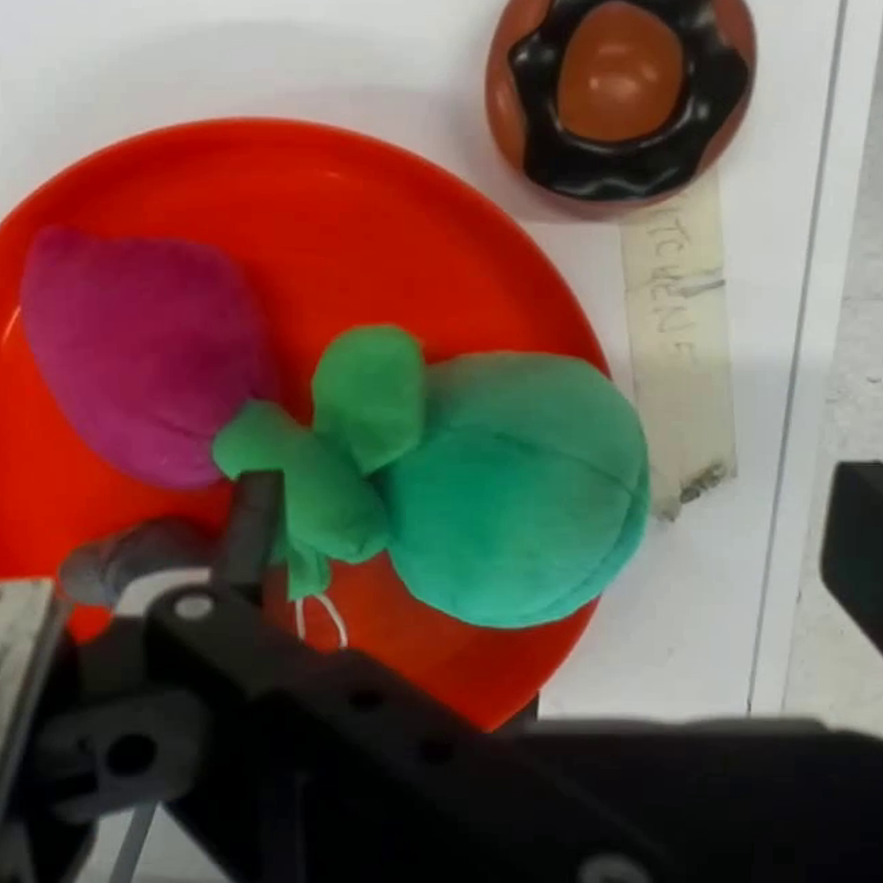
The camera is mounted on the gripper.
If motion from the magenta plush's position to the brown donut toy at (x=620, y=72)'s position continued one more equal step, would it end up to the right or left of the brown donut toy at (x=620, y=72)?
right

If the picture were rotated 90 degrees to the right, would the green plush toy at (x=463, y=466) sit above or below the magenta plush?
below

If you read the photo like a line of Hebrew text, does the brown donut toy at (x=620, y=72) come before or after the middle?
before

